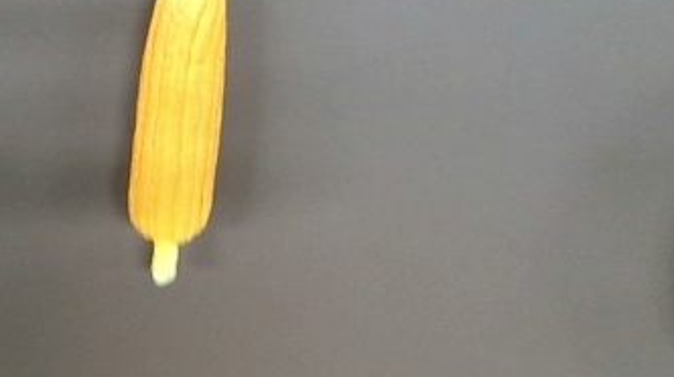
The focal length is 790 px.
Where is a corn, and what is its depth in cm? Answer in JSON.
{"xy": [179, 86], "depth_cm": 42.4}
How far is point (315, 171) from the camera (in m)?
0.479
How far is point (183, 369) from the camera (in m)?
0.516
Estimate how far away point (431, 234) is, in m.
0.486
